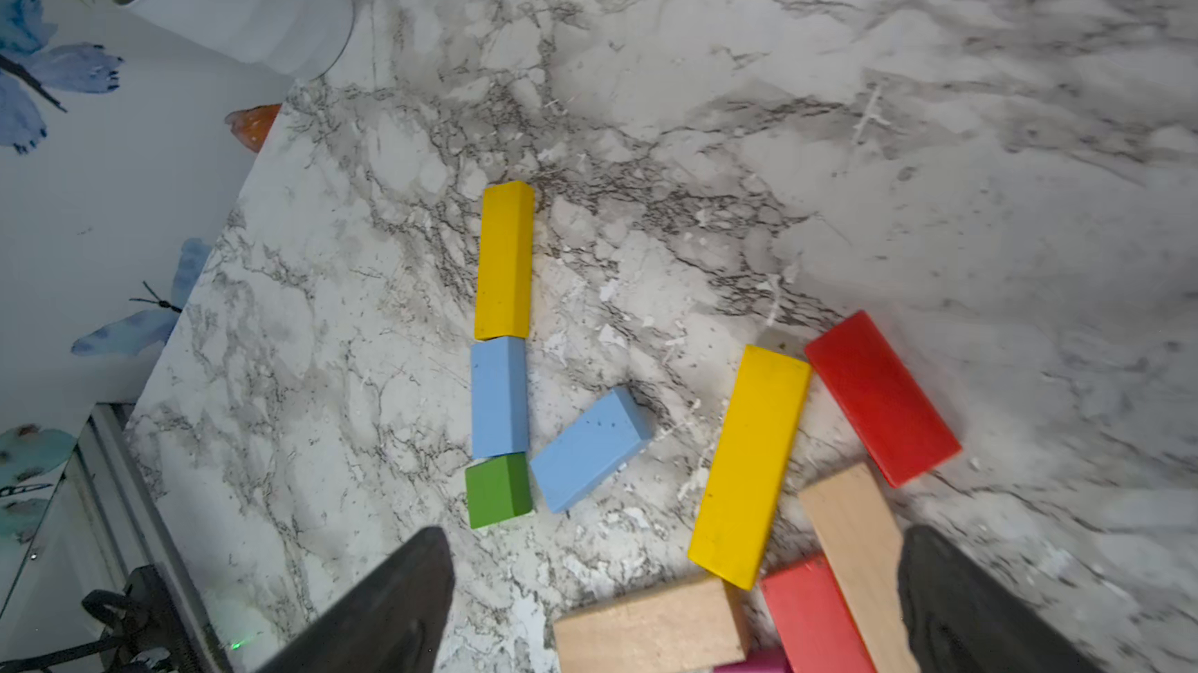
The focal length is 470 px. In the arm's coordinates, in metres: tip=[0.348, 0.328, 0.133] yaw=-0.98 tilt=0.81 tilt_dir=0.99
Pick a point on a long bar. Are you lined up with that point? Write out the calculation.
Long bar: at (503, 262)
Spot straight below the gripper: (767, 493)
Offset right in the image ≈ -0.151 m
Offset up in the image ≈ 0.113 m
Image right, in the arm's axes = (cos(yaw), sin(yaw)) = (cos(-0.98), sin(-0.98)) = (0.557, -0.830)
Image up, in the arm's axes = (-sin(yaw), cos(yaw)) = (0.830, 0.557)
Move = offset right · image right + offset up · image up = -0.151 · (0.557, -0.830) + 0.113 · (0.830, 0.557) = (0.010, 0.188) m
Goal = tip + move = (0.348, 0.328) + (0.010, 0.188) = (0.358, 0.516) m
Distance to move = √(0.010² + 0.188²) = 0.188 m
Lined up (within 0.02 m)? 0.188 ≥ 0.02, so no
